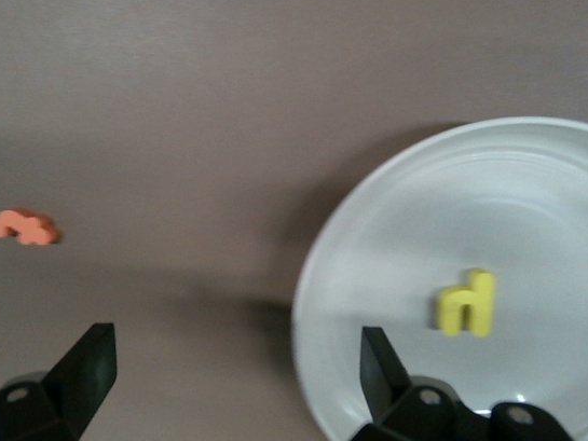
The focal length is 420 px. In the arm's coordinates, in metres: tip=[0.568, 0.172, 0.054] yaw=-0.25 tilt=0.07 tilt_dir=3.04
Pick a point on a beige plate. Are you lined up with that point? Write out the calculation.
Beige plate: pixel (570, 155)
Where the gripper would land: (256, 282)
Error right in the picture ~ 0.146 m
Error up in the picture ~ 0.067 m
Picture right, in the arm's axes = (cos(yaw), sin(yaw)) = (cos(-0.25), sin(-0.25)) = (0.969, -0.247)
Picture up, in the arm's axes = (-sin(yaw), cos(yaw)) = (0.247, 0.969)
Move = error right * picture right + error up * picture up = 0.146 * (0.969, -0.247) + 0.067 * (0.247, 0.969) = (0.158, 0.029) m
New position = tip + move = (0.568, 0.172) + (0.158, 0.029) = (0.726, 0.201) m
Distance to move = sqrt(0.158**2 + 0.029**2) = 0.161 m
Lined up (within 0.02 m)? 0.161 >= 0.02, so no
